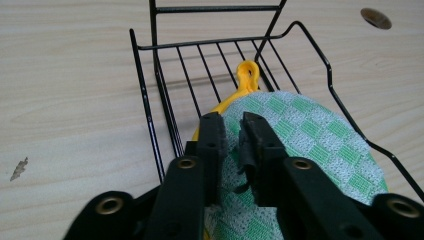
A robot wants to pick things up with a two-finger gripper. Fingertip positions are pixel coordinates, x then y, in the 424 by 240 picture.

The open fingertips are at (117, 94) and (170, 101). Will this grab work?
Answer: Yes

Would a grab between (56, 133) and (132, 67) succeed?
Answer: No

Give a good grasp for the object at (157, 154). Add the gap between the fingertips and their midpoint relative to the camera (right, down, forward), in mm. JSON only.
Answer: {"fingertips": [[126, 110], [164, 104]], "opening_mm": 26, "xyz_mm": [-46, -9, 152]}

